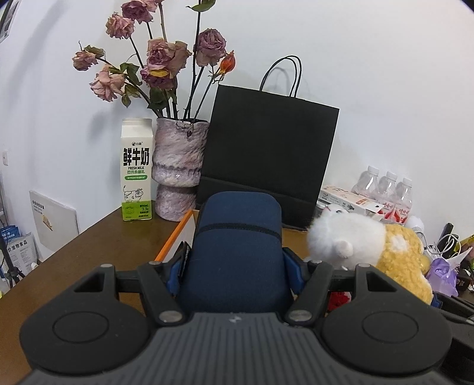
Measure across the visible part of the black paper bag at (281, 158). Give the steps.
True size ≈ 24.8 cm
Opposite edges: (207, 141), (325, 169)
Size in pixels = sqrt((325 - 207)^2 + (169 - 141)^2) = 121 px
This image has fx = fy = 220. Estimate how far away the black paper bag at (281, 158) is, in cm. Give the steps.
Depth = focal length * true size / size in pixels = 220 * 24.8 / 121 = 45.1 cm
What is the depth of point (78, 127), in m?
0.613
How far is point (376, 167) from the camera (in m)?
0.499
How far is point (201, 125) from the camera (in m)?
0.450
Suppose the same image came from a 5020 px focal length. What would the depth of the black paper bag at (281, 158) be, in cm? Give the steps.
Depth = focal length * true size / size in pixels = 5020 * 24.8 / 121 = 1028.9 cm
